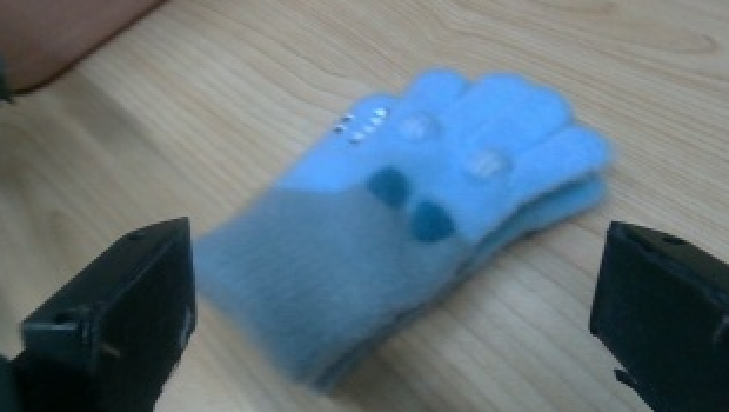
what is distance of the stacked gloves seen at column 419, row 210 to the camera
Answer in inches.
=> 6 in.
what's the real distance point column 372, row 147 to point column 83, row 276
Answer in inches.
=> 4 in.
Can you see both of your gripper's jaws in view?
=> Yes, one dark jaw is visible on the left and another on the right.
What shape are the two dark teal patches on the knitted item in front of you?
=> They are rounded, roughly oval patches.
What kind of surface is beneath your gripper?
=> A light wood-grain surface
